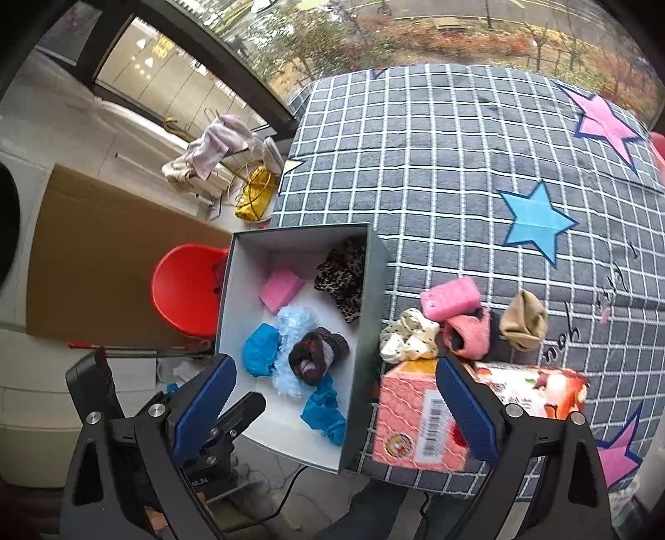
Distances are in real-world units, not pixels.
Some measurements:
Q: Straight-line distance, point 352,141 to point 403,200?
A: 15.9 cm.
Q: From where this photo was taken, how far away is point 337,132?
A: 42.3 cm.
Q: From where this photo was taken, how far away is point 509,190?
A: 29.0 cm.
